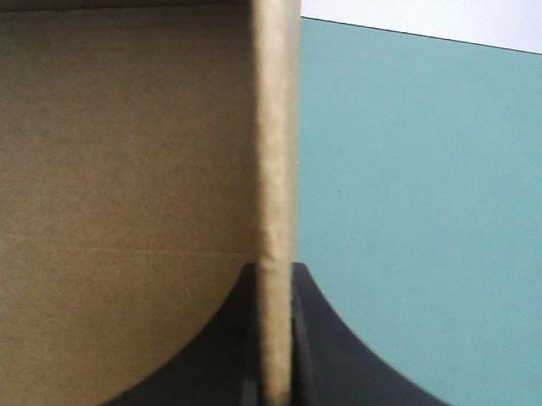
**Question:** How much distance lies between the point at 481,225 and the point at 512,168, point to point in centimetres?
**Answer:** approximately 7.3cm

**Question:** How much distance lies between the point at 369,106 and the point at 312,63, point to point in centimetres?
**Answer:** approximately 8.0cm

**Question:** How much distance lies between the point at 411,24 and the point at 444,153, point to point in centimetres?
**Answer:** approximately 15.9cm

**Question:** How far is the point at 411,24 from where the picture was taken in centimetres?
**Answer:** approximately 48.7cm

